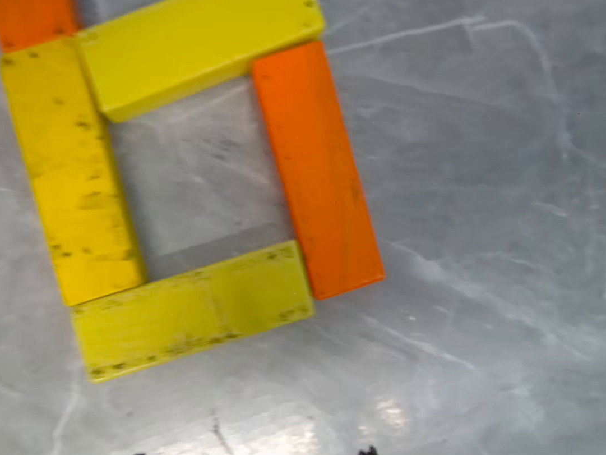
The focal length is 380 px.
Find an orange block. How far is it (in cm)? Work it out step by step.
Pixel: (294, 82)
Edges: (281, 180), (354, 160)
Apparent size = √((354 - 281)² + (180 - 160)²) = 76 px
Real size ≈ 2.9 cm
Depth = focal length × real size / apparent size = 380 × 2.9 / 76 = 14.5 cm
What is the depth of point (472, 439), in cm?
16.5
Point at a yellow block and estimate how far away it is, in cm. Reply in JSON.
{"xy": [186, 42], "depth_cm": 14.2}
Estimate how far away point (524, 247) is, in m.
0.164
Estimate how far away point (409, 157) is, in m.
0.161
